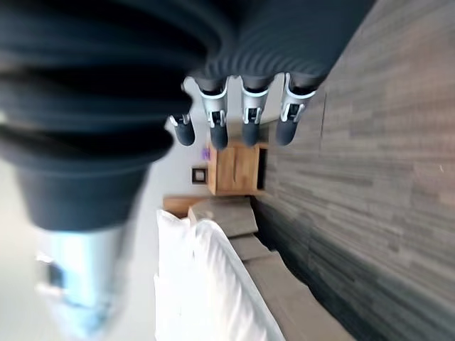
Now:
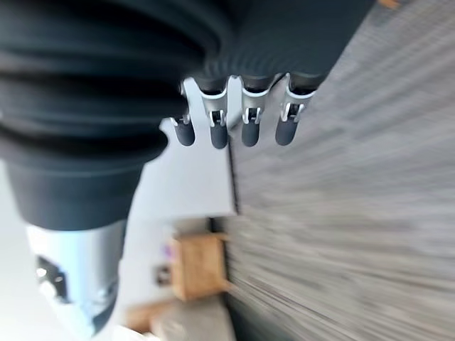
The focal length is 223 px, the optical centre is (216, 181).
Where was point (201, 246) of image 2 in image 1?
[238, 151]
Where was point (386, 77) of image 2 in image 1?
out of view
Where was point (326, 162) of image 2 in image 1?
[421, 28]
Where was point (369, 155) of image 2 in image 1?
out of view
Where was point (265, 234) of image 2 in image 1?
[312, 136]
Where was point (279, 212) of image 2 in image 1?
[336, 108]
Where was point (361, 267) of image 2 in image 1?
[428, 155]
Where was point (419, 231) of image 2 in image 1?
out of view
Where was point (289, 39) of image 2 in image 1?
on the gripper
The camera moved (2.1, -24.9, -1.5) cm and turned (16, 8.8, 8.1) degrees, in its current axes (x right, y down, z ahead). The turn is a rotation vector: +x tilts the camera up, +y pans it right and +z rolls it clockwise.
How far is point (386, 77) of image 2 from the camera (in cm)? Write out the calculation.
Same point in image 1: out of view, so can't triangulate
Depth by eye ~ 65.7 cm
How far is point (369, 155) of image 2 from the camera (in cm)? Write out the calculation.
Same point in image 1: out of view, so can't triangulate
Depth by eye ~ 71.4 cm
